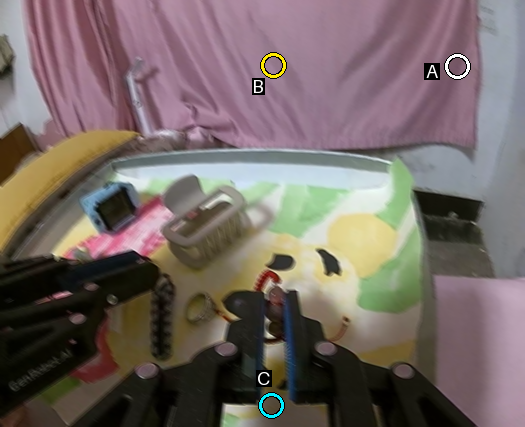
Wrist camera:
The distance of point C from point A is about 1110 mm.
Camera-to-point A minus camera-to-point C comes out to 530 mm.
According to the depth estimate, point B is 916 mm from the camera.
